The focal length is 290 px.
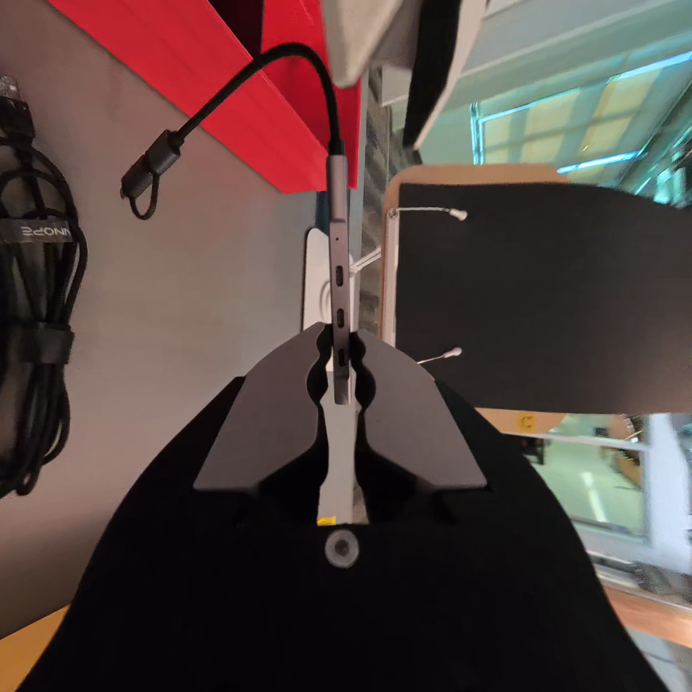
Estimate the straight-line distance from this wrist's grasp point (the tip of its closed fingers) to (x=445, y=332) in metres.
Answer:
0.26

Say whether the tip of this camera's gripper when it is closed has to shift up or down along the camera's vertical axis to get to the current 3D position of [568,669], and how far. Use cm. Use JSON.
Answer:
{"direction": "down", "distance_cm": 4.9}

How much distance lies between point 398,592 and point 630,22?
405.0cm

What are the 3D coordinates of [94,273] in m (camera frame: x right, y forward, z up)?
(-0.180, 0.208, 0.052)

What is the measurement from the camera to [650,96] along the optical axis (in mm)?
3187

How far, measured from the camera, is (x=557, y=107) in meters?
3.36

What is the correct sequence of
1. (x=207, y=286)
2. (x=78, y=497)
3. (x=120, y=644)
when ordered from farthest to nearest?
(x=207, y=286) > (x=78, y=497) > (x=120, y=644)

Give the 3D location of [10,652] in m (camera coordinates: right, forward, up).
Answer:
(-0.183, 0.159, -0.168)

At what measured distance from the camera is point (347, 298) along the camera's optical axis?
0.12 m

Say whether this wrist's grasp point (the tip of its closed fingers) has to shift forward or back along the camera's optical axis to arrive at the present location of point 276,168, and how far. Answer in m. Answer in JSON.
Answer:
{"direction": "forward", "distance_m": 0.186}

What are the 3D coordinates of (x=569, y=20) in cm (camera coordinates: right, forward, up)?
(168.1, 218.6, 245.2)

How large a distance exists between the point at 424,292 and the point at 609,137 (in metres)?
5.44

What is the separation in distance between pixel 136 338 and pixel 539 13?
145.77 inches

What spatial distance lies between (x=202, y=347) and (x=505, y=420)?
359 millimetres

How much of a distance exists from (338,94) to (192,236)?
27.2 cm

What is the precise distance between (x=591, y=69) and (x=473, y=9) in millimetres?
4565

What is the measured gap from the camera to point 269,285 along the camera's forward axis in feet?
1.22

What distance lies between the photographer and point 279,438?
75 millimetres

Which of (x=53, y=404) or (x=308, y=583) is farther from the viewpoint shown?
(x=53, y=404)

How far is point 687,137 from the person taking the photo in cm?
282.8

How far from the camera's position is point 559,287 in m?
0.37

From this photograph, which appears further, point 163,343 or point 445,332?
point 445,332

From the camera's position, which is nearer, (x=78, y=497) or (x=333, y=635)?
(x=333, y=635)

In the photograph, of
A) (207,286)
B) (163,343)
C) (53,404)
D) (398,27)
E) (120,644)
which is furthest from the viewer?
(207,286)

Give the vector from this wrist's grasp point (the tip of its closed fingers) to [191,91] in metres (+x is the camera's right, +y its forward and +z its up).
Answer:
(-0.123, 0.089, 0.199)

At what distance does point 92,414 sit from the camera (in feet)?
0.68

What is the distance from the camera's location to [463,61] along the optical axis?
0.11 metres
